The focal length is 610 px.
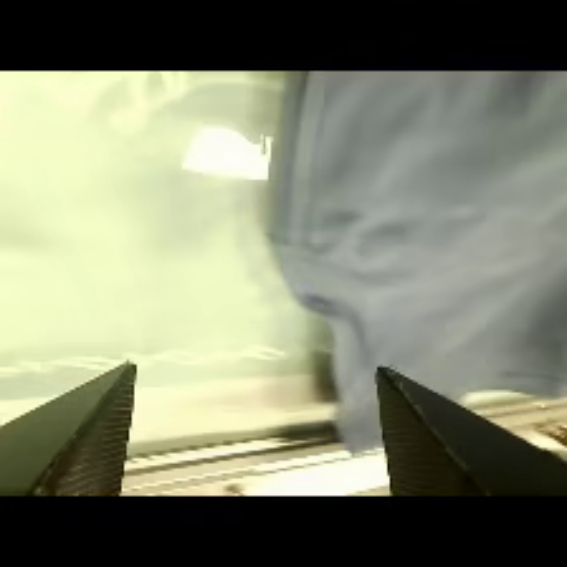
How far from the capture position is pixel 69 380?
265 millimetres

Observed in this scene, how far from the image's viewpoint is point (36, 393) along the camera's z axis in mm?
266

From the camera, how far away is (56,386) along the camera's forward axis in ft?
0.869

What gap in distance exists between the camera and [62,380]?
0.263 metres
